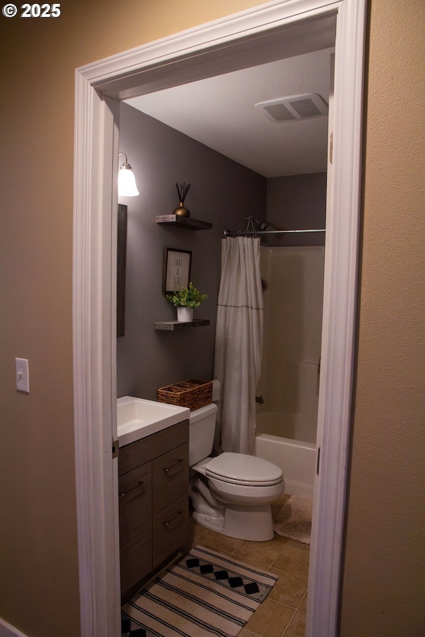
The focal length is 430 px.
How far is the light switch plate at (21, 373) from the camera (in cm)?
153.5
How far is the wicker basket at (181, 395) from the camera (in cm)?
266.6
